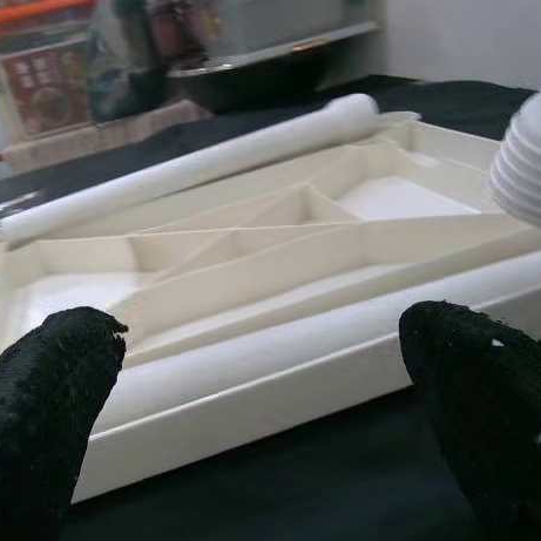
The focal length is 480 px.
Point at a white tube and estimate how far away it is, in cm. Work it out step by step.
Location: (347, 120)
Edges: (0, 225), (377, 110)
Apparent span = √((377 - 0)² + (225 - 110)²) = 394 px
True span ≈ 36.1 cm
Distance from the camera = focal length × true span / apparent span = 480 × 36.1 / 394 = 44.0 cm
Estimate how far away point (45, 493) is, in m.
0.069
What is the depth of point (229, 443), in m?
0.192
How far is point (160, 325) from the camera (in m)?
0.274
